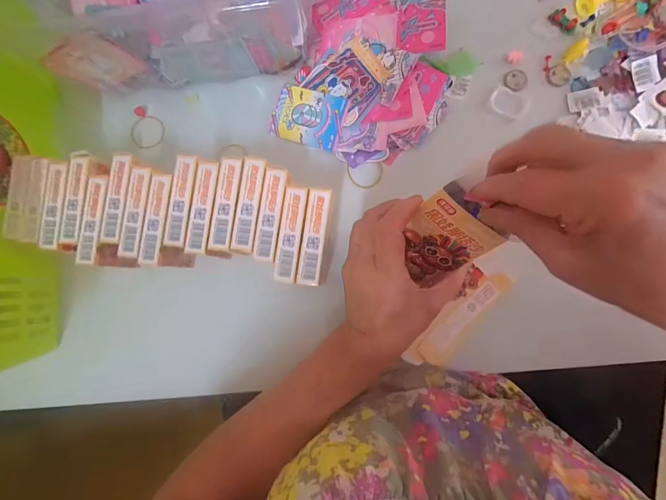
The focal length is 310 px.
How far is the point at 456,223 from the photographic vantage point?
0.228 m

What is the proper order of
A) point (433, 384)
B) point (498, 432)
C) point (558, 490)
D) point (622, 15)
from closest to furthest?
point (558, 490)
point (498, 432)
point (433, 384)
point (622, 15)

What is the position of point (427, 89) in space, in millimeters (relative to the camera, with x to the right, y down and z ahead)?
(106, -180, 348)

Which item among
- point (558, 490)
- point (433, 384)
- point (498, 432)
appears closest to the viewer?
point (558, 490)

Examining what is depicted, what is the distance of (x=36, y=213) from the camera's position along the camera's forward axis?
0.308 metres

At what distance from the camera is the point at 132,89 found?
0.377 meters

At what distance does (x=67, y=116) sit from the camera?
0.386 m

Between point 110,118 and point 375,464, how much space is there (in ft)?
1.530

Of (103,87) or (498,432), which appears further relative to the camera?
(103,87)

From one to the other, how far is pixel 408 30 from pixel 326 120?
13.4cm

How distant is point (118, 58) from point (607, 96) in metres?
0.520

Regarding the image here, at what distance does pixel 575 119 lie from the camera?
0.330m

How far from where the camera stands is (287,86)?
36.2 cm

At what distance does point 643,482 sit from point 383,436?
39.9 cm

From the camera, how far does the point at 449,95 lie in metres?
0.349

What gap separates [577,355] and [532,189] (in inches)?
10.23

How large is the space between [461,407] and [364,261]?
151mm

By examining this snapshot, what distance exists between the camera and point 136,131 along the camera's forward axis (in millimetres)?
382

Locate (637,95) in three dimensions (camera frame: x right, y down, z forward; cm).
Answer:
(31.5, -15.9, 32.1)

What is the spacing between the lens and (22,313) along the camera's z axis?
0.320 metres

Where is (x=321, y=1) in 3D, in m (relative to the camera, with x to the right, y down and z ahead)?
(-0.013, -0.299, 0.372)

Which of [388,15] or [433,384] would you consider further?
[388,15]
